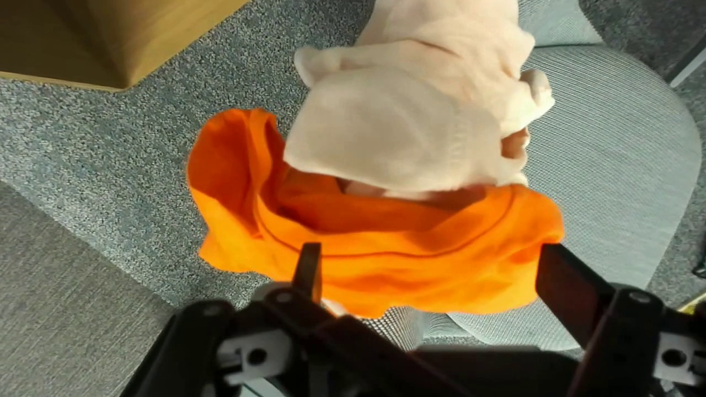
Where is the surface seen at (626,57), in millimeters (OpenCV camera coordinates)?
(372, -196, 554)

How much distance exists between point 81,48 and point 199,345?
92.8cm

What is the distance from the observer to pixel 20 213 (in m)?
0.945

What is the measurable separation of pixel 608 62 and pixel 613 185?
167 millimetres

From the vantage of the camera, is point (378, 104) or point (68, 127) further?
point (68, 127)

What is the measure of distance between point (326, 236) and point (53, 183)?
102.9 cm

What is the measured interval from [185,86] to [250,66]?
0.508 feet

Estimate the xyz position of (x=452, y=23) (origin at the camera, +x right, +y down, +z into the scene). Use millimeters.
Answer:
(41, -75, 171)

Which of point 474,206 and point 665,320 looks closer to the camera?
point 665,320

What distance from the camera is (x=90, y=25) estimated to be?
33.48 inches

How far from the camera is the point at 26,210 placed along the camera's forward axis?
37.20 inches

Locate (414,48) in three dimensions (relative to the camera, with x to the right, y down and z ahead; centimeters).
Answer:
(2.5, -6.4, 17.0)

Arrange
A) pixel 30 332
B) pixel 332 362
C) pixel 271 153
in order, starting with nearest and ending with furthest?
pixel 332 362 < pixel 271 153 < pixel 30 332

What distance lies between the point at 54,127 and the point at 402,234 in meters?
1.039

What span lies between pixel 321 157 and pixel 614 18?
1.163 m

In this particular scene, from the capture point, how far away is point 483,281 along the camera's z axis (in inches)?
7.21

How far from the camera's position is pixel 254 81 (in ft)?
3.082

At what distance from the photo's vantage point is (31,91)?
0.895 metres

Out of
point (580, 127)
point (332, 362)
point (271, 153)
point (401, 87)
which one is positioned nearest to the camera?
point (332, 362)

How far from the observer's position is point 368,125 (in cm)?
15.9

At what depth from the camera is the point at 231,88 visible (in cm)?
93.7

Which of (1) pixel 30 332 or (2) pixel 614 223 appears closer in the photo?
(2) pixel 614 223

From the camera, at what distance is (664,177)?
57.5 cm
